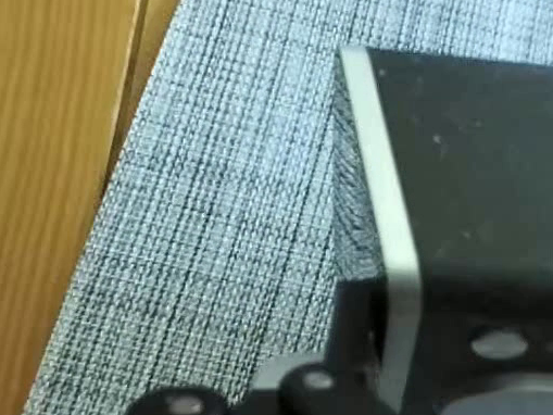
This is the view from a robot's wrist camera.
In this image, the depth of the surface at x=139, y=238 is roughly 276 mm.
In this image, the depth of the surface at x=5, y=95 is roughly 295 mm.
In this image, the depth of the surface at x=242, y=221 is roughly 277 mm.
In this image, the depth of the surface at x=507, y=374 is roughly 147 mm.
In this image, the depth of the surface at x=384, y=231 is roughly 137 mm.
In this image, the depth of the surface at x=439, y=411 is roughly 159 mm.
